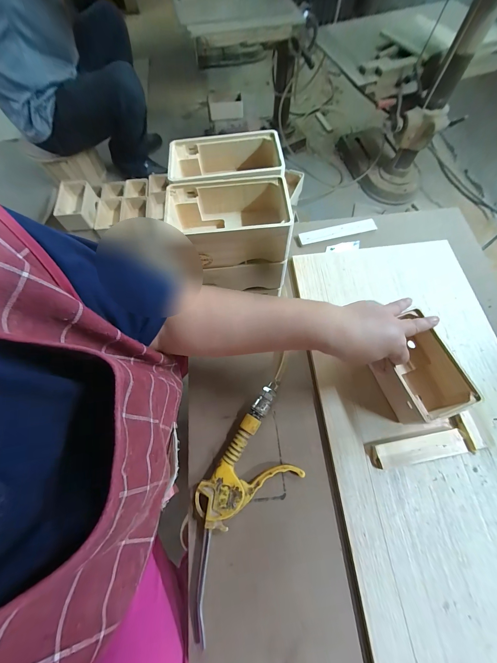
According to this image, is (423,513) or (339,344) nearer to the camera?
(339,344)

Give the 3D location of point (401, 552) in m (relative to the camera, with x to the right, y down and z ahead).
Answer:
(0.164, 0.235, 0.264)

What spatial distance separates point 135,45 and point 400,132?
1976 millimetres

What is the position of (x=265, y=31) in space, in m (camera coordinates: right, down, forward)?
(0.044, -0.801, 0.662)

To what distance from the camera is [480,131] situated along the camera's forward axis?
928 millimetres

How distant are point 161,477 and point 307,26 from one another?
129.7 cm

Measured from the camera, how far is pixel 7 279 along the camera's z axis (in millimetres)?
128

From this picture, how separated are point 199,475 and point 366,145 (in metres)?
1.327

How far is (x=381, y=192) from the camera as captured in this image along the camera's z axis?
975 millimetres

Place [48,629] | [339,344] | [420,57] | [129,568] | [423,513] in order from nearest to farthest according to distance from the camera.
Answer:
[48,629]
[129,568]
[339,344]
[423,513]
[420,57]

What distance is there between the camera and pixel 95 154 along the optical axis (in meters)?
1.018

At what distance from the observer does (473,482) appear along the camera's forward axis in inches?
11.30

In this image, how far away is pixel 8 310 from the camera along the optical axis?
13.4 cm

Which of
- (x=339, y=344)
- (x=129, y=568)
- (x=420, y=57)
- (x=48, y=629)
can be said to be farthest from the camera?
(x=420, y=57)

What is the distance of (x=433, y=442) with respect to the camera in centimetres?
29.5

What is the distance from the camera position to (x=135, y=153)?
951 mm

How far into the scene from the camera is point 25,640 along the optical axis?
0.106m

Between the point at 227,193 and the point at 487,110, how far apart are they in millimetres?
1242

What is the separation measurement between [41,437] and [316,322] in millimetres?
217

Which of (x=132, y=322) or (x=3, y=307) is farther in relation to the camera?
(x=132, y=322)

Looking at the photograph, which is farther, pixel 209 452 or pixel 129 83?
pixel 129 83

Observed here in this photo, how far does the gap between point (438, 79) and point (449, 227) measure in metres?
0.667

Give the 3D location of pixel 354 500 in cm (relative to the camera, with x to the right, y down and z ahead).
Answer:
(12.1, 19.3, 28.3)
